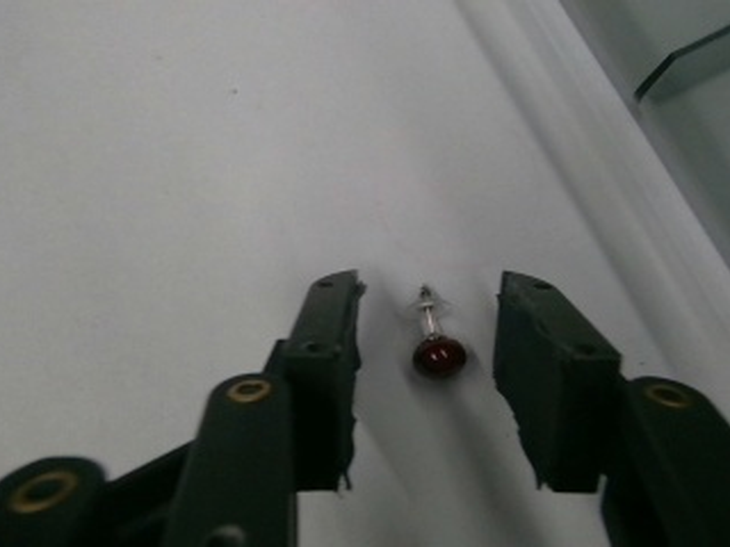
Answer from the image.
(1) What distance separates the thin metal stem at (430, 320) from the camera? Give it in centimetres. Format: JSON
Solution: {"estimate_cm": 11.0}
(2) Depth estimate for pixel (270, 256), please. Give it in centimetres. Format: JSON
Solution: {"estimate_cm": 11.6}
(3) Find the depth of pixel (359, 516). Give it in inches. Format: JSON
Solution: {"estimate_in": 4.1}
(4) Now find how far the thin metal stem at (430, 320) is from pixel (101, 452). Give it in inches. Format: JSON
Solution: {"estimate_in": 3.1}
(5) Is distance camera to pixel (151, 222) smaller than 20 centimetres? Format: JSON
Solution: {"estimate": true}
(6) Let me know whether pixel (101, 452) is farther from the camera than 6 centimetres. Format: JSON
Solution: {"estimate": true}
